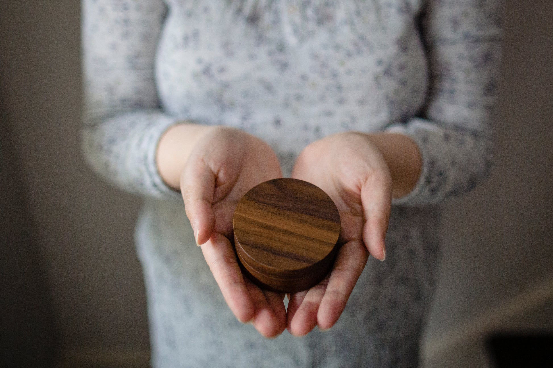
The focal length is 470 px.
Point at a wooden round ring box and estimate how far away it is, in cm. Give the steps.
Position in the image: (286, 234)
Edge pixels: (285, 178), (287, 292)
Size in the image = sqrt((287 - 285)^2 + (292 - 178)^2) = 114 px
Physical size: about 7.8 cm
Distance = focal length * physical size / size in the image = 470 * 7.8 / 114 = 32.2 cm
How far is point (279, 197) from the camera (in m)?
0.336
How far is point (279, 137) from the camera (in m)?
0.426
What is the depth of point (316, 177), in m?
0.372
